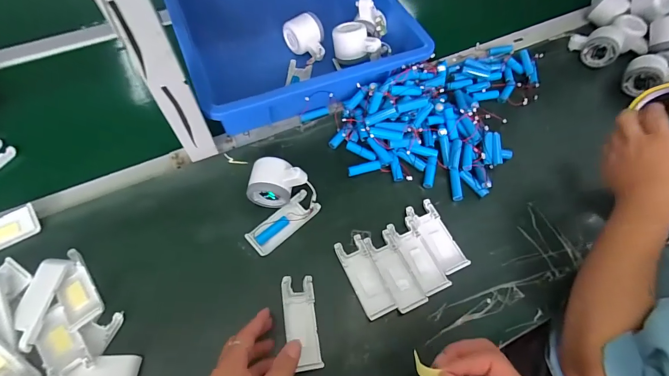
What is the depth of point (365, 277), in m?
0.432
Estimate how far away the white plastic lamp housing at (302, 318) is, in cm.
40.6
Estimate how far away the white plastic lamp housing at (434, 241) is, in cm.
46.9
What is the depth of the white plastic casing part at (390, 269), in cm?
44.1
